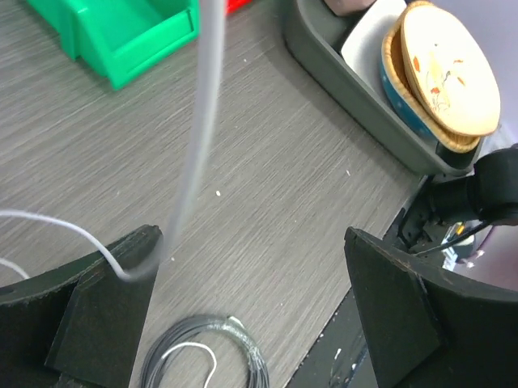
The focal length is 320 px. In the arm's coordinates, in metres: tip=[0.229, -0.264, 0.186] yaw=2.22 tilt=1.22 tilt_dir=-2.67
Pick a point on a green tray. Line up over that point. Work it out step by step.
Green tray: at (121, 36)
Spot straight below the gripper: (174, 264)
Offset right in the image ~ -0.072 m
Offset up in the image ~ 0.221 m
Image right, in the arm's axes = (cos(yaw), sin(yaw)) = (cos(2.22), sin(2.22)) = (-0.605, 0.797)
Image up, in the arm's axes = (-sin(yaw), cos(yaw)) = (-0.797, -0.605)
Move = offset right * image right + offset up * image up = -0.072 * (-0.605, 0.797) + 0.221 * (-0.797, -0.605) = (-0.133, -0.191) m
New position = tip + move = (0.229, -0.264) + (-0.133, -0.191) = (0.096, -0.455) m
Length of the move = sqrt((-0.133)**2 + (-0.191)**2) = 0.233 m
Lined up before moving (within 0.02 m)? 0.233 >= 0.02, so no
